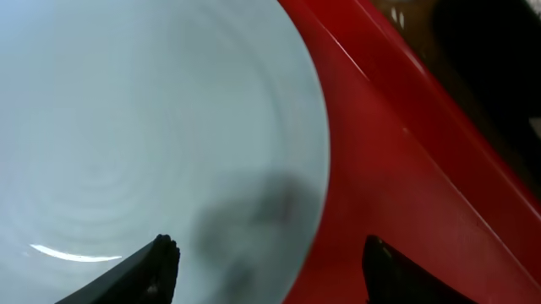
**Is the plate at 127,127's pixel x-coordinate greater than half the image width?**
no

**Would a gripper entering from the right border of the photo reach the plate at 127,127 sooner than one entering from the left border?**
no

